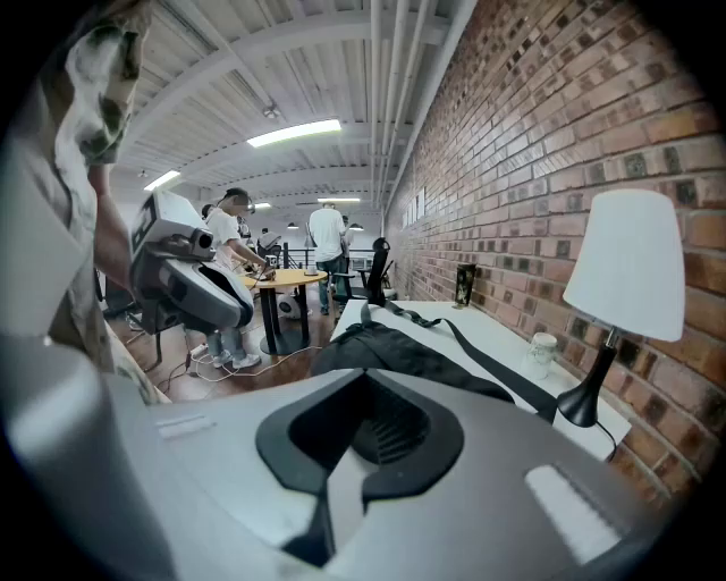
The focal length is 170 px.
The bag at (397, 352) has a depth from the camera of 31 cm.
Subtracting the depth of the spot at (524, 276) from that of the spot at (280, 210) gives 431 cm.
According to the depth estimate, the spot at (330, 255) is 226 cm from the camera.
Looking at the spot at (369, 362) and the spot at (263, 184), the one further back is the spot at (263, 184).
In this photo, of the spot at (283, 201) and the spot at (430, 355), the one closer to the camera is the spot at (430, 355).
